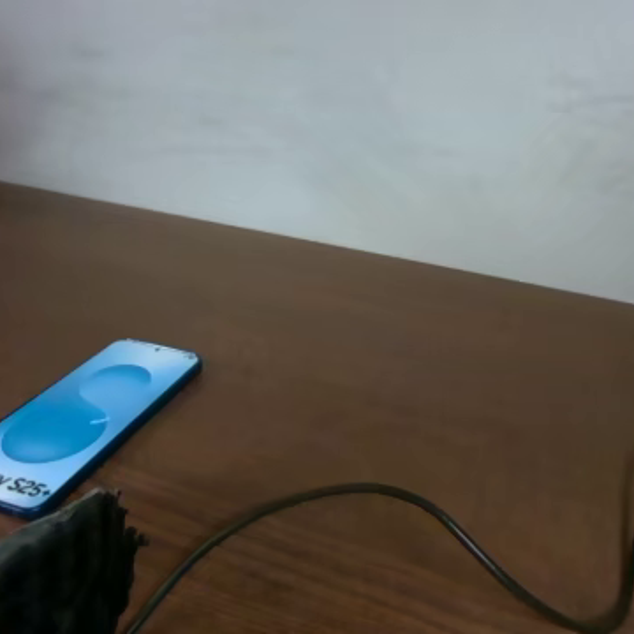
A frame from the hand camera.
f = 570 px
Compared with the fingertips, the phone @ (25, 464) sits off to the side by 21 centimeters left.
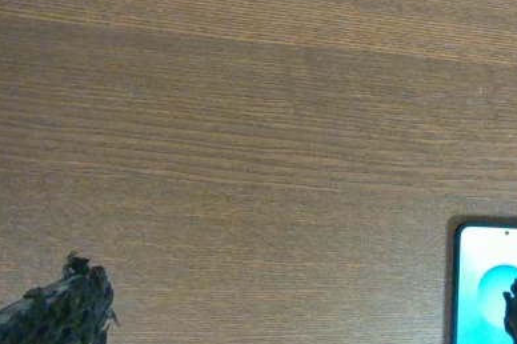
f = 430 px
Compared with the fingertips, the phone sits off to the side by 14 centimeters right.
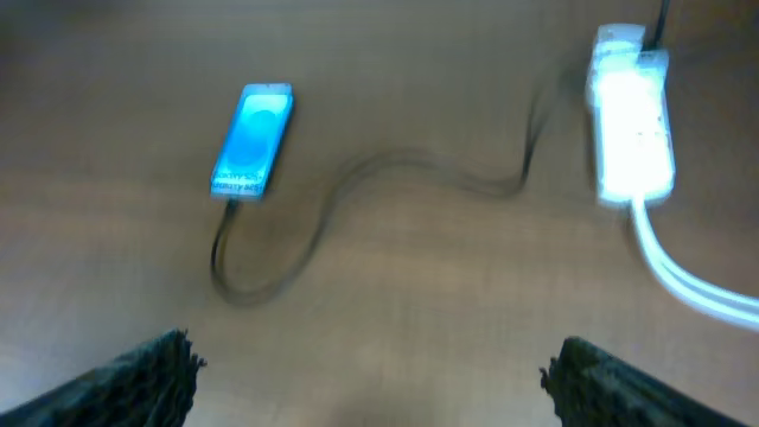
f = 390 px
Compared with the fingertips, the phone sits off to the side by 17 centimeters left.
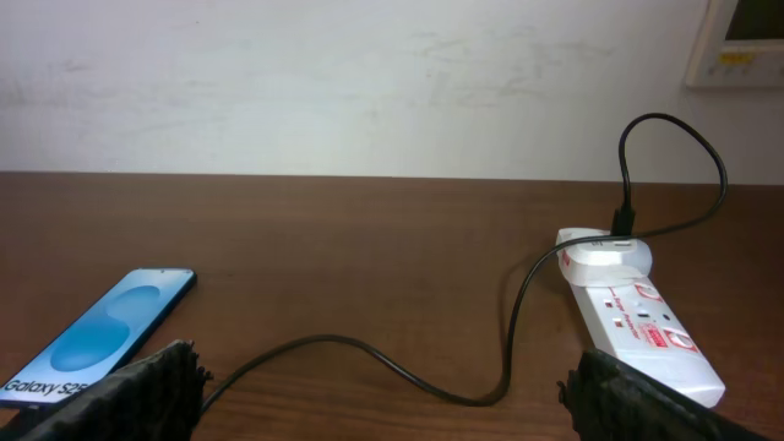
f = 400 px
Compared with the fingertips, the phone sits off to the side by 24 centimeters left.
